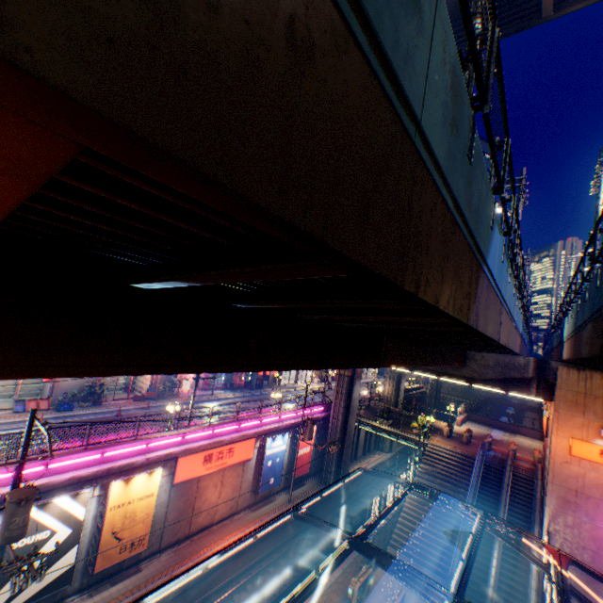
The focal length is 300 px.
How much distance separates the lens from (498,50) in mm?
4195

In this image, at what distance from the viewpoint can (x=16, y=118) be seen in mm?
834

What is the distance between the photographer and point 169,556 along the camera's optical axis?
18.2 metres

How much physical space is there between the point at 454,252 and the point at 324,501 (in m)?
30.5

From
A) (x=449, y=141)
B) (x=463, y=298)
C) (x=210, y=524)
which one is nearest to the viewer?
(x=449, y=141)

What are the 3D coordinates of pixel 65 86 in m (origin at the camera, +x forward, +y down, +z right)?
(0.69, -0.49, -0.54)

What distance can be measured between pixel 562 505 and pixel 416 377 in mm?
53712

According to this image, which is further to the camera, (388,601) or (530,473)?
(530,473)

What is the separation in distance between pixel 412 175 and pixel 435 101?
82 cm

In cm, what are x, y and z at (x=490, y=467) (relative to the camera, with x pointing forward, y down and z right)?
(2512, 1386, 1574)

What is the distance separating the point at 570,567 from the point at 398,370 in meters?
24.2

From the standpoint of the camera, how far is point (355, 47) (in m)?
1.63

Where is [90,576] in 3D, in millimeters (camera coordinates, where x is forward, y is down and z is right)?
(15375, 14006, -10738)

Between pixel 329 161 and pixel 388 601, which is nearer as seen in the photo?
pixel 329 161

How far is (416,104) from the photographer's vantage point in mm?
2303

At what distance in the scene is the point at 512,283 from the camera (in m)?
11.0

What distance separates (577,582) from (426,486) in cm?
1152

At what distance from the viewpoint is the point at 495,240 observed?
645 centimetres

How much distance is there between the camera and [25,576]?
912 cm

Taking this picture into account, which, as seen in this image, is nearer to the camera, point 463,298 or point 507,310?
point 463,298

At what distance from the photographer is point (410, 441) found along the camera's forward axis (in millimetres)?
30531

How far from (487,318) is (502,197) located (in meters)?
2.57

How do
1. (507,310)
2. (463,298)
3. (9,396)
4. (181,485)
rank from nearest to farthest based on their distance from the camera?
(463,298), (507,310), (181,485), (9,396)
